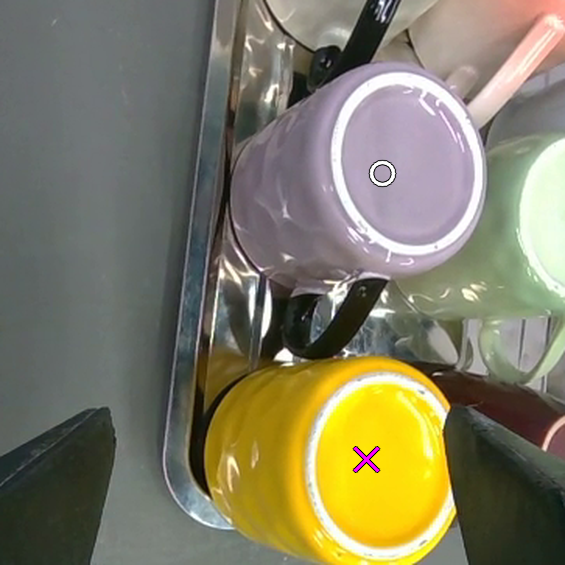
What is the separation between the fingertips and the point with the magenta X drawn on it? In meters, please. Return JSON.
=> {"estimate_m": 0.088}
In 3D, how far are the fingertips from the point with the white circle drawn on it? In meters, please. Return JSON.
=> {"estimate_m": 0.123}
